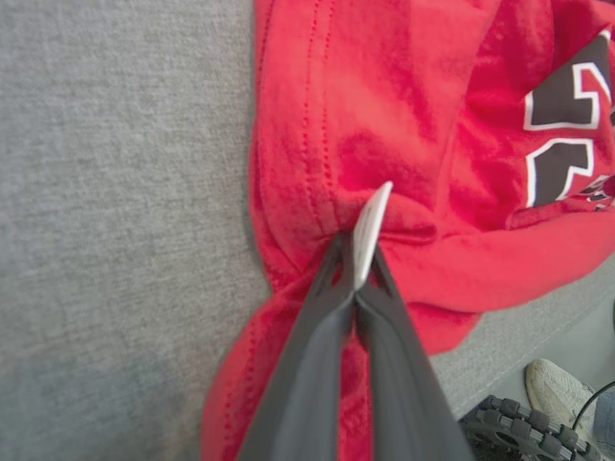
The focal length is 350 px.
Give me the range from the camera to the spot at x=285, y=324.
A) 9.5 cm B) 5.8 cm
A)

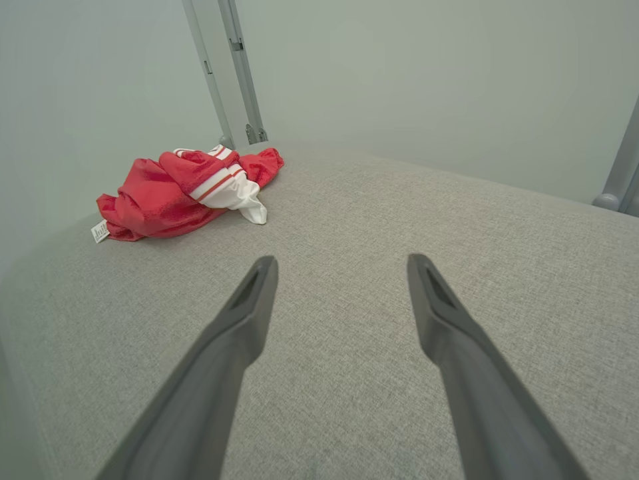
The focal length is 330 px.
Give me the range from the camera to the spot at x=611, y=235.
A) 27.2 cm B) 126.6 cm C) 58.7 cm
A)

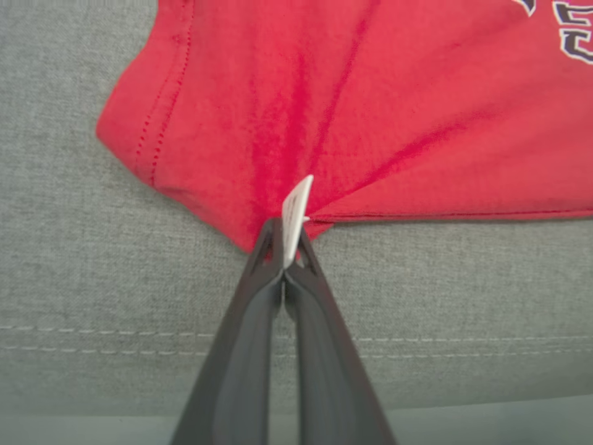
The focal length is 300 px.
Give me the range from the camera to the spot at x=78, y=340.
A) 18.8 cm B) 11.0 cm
B)

